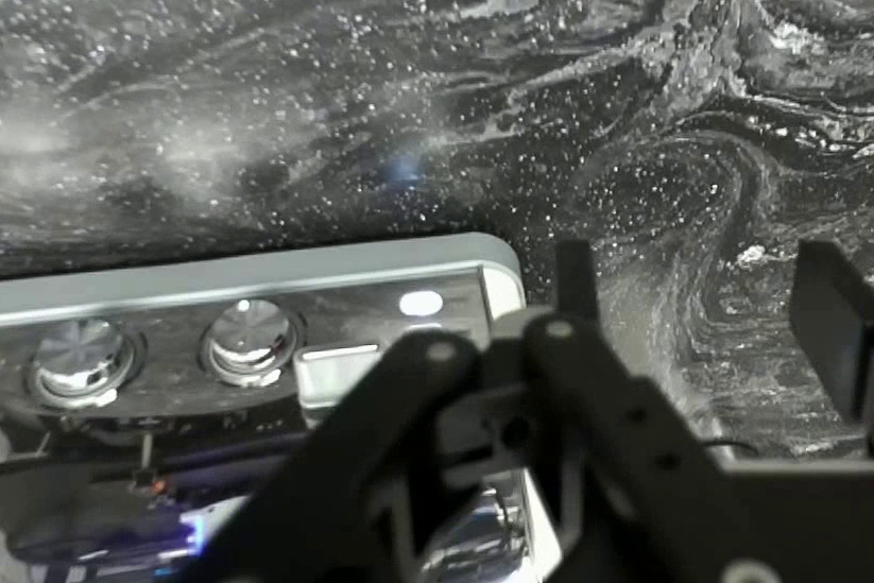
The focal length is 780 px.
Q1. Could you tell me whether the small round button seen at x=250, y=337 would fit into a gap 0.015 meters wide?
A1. No.

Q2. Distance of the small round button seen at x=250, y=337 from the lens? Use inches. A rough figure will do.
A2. 11 inches.

